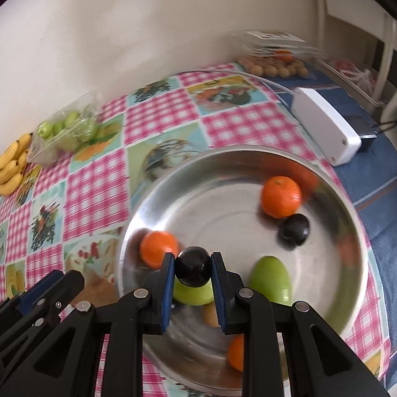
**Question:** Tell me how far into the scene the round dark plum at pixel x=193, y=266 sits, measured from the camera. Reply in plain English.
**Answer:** The round dark plum at pixel x=193, y=266 lies at roughly 11.0 centimeters from the camera.

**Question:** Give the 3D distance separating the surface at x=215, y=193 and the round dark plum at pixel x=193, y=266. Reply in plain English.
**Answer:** Between the surface at x=215, y=193 and the round dark plum at pixel x=193, y=266, the distance is 10.8 centimeters.

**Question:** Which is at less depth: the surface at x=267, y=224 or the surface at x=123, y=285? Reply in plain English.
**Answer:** In the depth comparison of the surface at x=267, y=224 and the surface at x=123, y=285, the closer one is the surface at x=123, y=285.

